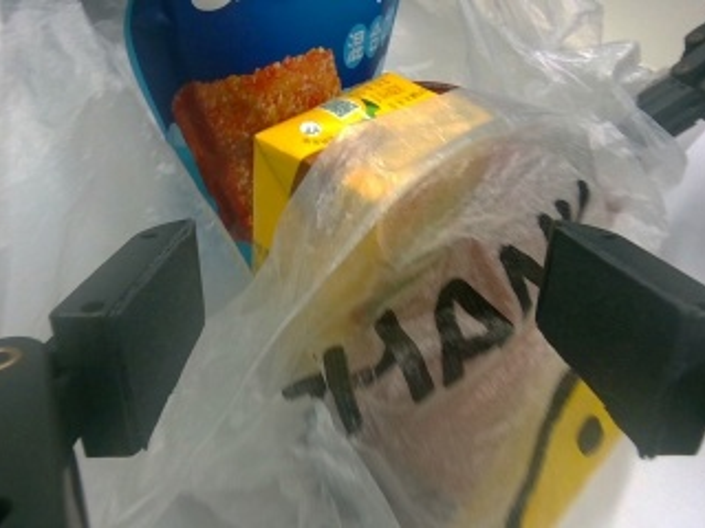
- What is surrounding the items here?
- Crinkled, translucent whitish plastic.
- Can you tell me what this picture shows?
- A black two-fingered gripper is held over a translucent plastic bag with black lettering, with a blue snack-style packet and a yellow box in view.
- Compare the depth of the surface at (3,295) and the carton at (335,133). Which is farther?
- The surface at (3,295).
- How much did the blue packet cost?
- Can't tell from the photo.
